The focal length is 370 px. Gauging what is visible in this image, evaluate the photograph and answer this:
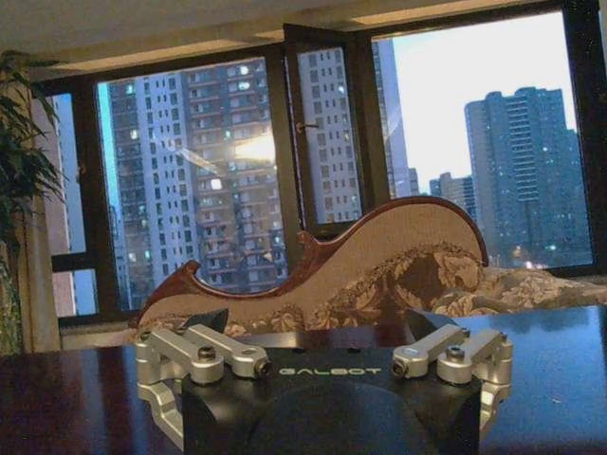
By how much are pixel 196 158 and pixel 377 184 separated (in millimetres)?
1233

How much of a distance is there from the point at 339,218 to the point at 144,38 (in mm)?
1636

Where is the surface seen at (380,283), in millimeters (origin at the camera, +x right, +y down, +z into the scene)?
(302, 204, 1384)

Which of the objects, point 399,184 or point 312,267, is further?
point 399,184

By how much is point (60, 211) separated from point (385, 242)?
7.542 ft

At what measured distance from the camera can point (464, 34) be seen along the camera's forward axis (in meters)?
2.381

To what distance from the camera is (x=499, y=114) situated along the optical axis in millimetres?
2366

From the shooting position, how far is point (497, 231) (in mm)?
2370

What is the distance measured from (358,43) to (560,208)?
1672 millimetres

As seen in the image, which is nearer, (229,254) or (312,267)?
(312,267)

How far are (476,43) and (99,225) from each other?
2807mm

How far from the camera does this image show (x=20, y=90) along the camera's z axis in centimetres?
223.3

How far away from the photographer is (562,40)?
2.336 metres

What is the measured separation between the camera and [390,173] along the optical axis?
2.408 m

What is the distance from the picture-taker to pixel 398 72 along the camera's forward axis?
2.406 m

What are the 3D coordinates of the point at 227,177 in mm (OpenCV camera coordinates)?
(-493, -351, 2527)

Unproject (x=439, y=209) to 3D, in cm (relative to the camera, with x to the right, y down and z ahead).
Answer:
(60.8, -8.8, 161.1)

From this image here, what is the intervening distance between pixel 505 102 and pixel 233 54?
1.805 meters

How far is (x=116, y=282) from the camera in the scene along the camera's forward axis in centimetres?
257.8

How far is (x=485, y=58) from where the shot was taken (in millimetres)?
2372
